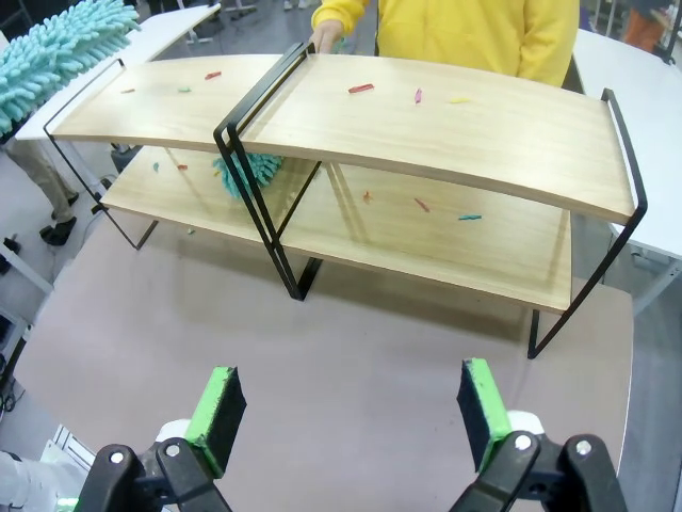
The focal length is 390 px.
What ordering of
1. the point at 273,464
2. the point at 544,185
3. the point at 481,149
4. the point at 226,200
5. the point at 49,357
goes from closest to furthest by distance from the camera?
the point at 544,185, the point at 481,149, the point at 273,464, the point at 226,200, the point at 49,357

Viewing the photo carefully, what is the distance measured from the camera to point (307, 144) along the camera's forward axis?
0.36 meters

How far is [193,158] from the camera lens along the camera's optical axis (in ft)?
2.17

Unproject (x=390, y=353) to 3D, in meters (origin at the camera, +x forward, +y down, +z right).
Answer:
(0.583, 0.139, 0.075)

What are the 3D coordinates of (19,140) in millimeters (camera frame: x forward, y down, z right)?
(1296, -587, -1534)

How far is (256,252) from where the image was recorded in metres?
0.72

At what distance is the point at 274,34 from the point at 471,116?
3.74 metres

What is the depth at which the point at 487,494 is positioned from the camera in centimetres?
7.1

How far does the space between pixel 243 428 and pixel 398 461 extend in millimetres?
238

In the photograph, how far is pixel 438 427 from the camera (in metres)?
0.51

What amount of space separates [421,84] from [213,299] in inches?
19.90

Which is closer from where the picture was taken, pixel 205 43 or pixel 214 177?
pixel 214 177

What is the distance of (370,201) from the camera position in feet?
1.79

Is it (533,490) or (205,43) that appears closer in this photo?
(533,490)

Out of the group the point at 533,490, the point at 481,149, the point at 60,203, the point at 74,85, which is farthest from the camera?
the point at 60,203

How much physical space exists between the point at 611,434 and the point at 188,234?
2.867 ft

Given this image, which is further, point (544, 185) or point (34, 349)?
point (34, 349)

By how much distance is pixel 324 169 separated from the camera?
59.5 centimetres

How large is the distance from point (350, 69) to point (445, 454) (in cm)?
52.8

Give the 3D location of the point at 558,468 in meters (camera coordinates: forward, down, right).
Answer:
(0.077, 0.052, 0.055)

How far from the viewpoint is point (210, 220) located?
56.9 cm

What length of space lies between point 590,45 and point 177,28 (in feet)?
6.15

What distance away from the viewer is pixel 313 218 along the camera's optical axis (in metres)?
0.54
